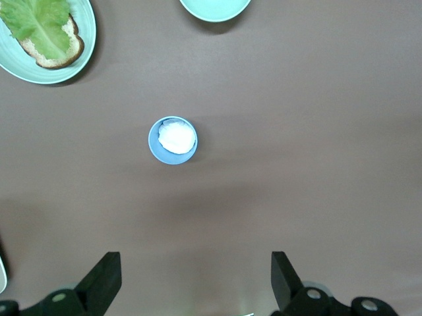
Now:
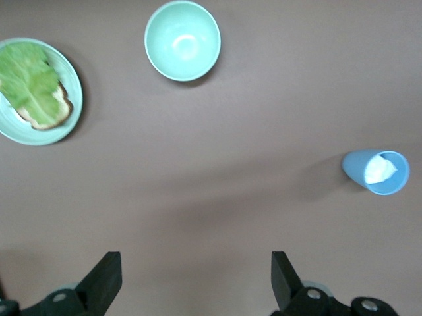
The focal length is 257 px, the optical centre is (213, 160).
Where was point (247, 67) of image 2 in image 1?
[279, 16]
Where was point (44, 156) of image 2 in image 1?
[49, 98]
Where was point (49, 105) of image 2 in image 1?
[58, 38]
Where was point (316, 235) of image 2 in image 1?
[330, 203]
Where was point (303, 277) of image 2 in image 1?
[312, 245]
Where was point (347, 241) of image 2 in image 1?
[360, 212]
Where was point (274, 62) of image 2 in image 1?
[309, 13]
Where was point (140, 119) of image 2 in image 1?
[158, 65]
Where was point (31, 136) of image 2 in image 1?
[35, 74]
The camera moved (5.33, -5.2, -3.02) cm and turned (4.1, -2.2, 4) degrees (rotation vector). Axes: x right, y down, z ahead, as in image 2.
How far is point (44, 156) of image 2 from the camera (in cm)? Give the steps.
Match in image 1: (49, 98)
Lens distortion: small
Without the rotation = (49, 98) rotated by (-4.1, 2.2, -4) degrees = (61, 129)
Shift in y = 129 - 156 = -27 px
Pixels from centre = 129 - 160 = -31 px
Depth = (focal length · move down - pixels from centre · move ahead) / shift = (257 · (-5.2) - (-31) · (-3.02)) / (-27) = (-1336.4 - 93.62) / (-27) = -1430.02 / (-27) = 53.0 cm
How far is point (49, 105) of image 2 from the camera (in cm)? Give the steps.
Match in image 1: (58, 38)
Lens distortion: small
Without the rotation = (58, 38) rotated by (-4.1, 2.2, -4) degrees = (68, 72)
Shift in y = 72 - 105 = -33 px
Pixels from centre = 72 - 160 = -88 px
Depth = (focal length · move down - pixels from centre · move ahead) / shift = (257 · (-5.2) - (-88) · (-3.02)) / (-33) = (-1336.4 - 265.76) / (-33) = -1602.16 / (-33) = 48.6 cm
